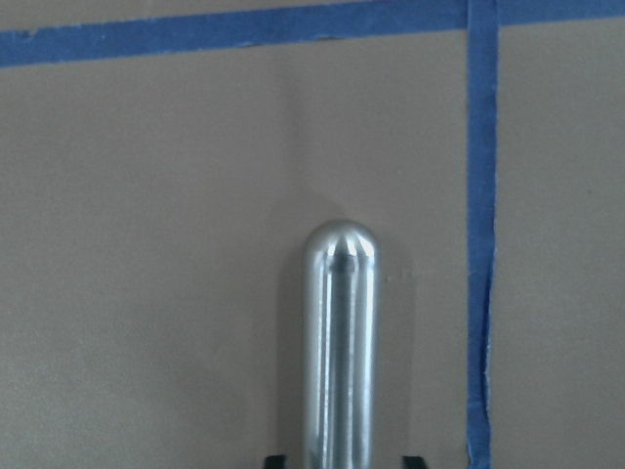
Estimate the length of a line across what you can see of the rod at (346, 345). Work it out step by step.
Actual span ≈ 2.4 cm
Endpoints: (304, 344), (375, 346)
Span in the image = √((375 − 304)² + (346 − 344)²) = 71 px
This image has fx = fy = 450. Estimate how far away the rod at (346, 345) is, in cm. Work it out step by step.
Distance from the camera = focal length × actual span / span in the image = 450 × 2.4 / 71 = 15.2 cm
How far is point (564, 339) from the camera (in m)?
0.166
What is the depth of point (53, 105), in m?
0.138
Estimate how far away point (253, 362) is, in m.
0.162
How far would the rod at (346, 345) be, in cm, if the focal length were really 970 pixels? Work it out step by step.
Distance from the camera = focal length × actual span / span in the image = 970 × 2.4 / 71 = 32.8 cm
